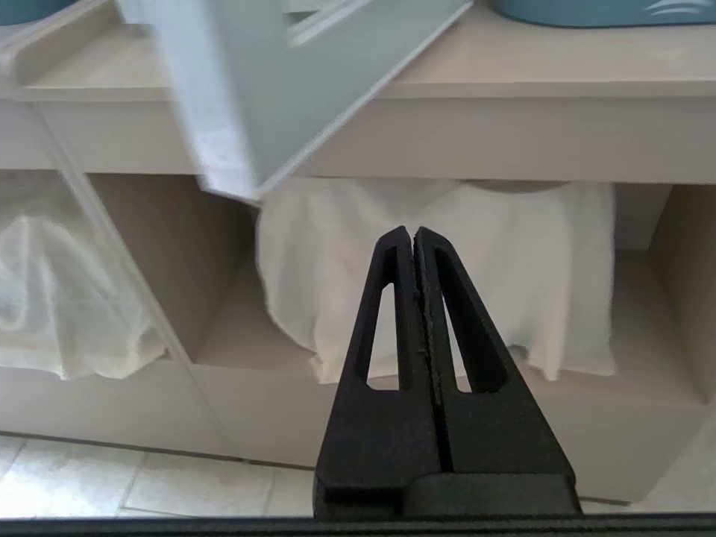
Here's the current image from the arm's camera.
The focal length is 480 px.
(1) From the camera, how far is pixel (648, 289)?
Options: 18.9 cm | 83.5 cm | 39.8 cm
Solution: 83.5 cm
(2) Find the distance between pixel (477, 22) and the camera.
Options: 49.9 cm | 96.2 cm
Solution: 49.9 cm
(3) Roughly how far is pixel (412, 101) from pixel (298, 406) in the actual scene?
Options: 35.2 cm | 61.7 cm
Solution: 61.7 cm
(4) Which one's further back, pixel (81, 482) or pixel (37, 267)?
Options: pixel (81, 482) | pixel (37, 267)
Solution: pixel (81, 482)
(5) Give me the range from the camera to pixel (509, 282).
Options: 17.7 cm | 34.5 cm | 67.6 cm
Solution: 67.6 cm
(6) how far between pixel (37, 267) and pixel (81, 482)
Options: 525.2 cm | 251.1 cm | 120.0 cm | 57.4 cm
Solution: 57.4 cm
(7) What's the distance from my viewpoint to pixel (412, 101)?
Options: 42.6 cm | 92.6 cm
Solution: 42.6 cm
